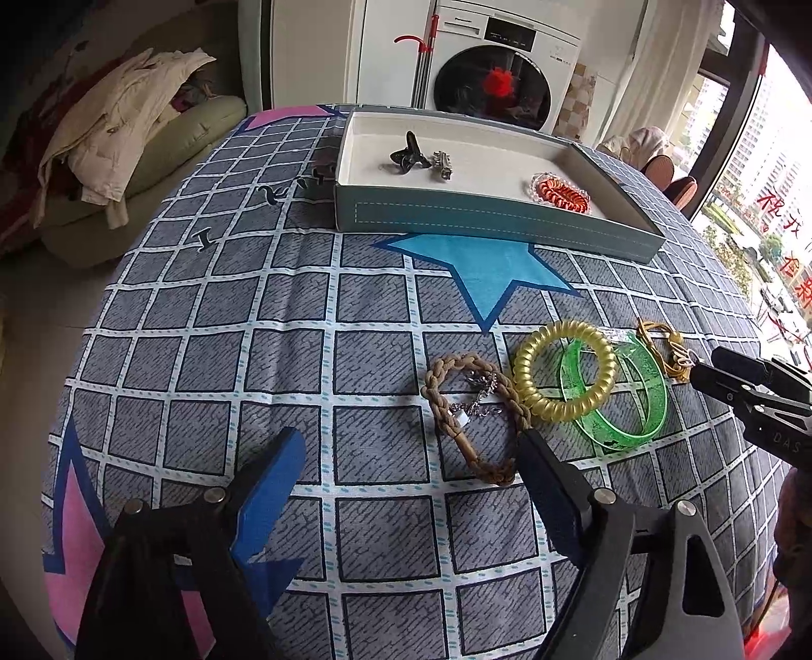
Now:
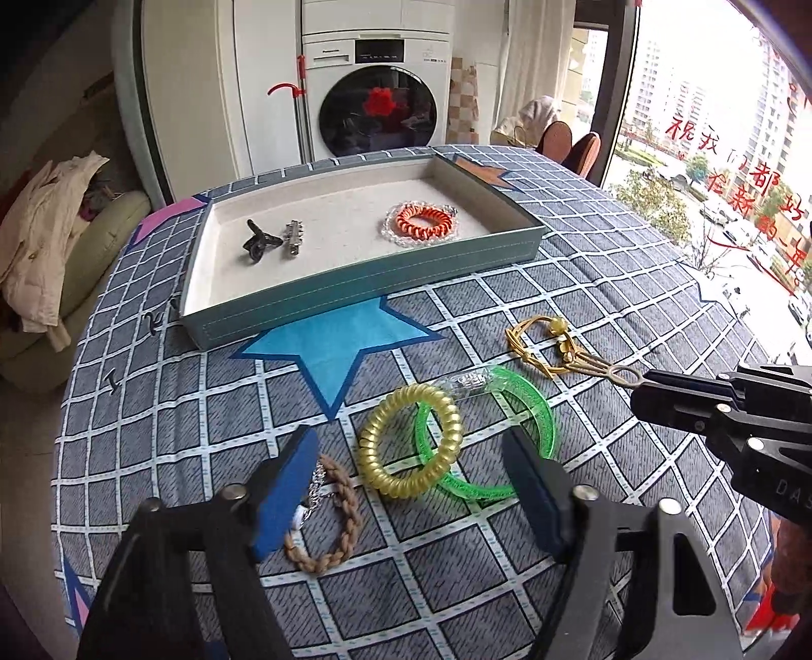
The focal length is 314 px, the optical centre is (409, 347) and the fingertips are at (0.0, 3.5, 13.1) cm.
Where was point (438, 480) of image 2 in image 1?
[583, 415]
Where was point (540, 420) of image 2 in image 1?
[653, 392]
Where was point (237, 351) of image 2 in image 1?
[381, 242]
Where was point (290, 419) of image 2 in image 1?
[440, 319]
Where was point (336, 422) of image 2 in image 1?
[490, 335]
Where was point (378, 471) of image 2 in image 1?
[533, 391]
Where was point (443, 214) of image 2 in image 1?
[579, 196]
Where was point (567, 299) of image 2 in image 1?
[670, 307]
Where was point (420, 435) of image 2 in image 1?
[570, 370]
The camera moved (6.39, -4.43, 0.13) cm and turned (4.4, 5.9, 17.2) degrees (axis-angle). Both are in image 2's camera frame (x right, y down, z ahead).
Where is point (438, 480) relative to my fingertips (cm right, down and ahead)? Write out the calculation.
Match in image 1: (583, 415)
Lens distortion: too large to triangulate
Estimated depth ~ 12.9 cm
Right of the camera ~ 1.3 cm
Down from the camera ~ 5.8 cm
From the fingertips = (right, down, depth) - fingertips = (1.3, 5.8, 12.9) - (0.0, 3.5, 13.1) = (1.3, 2.3, -0.2) cm
If I closed now, would that point be between the fingertips? no
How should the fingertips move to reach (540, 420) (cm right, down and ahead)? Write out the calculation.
Match in image 1: (653, 392)
Lens distortion: too large to triangulate
Estimated depth ~ 15.9 cm
Right of the camera ~ 7.2 cm
Down from the camera ~ 4.0 cm
From the fingertips = (right, down, depth) - fingertips = (7.2, 4.0, 15.9) - (0.0, 3.5, 13.1) = (7.2, 0.5, 2.8) cm
If I closed now, would that point be between the fingertips? no
